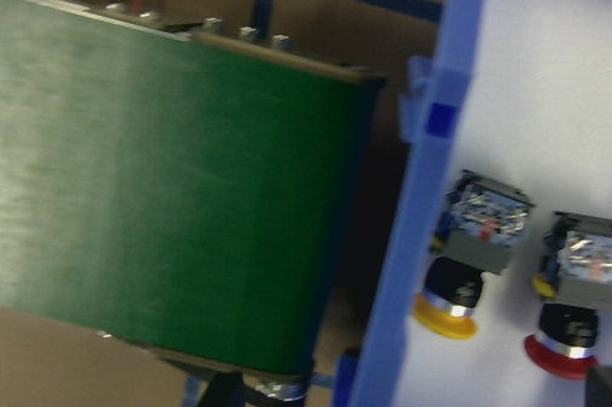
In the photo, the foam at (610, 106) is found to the right of the gripper.
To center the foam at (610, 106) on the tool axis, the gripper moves 10.6 centimetres to the right and 8.0 centimetres up.
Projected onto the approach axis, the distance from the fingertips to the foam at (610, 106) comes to 12.6 centimetres.
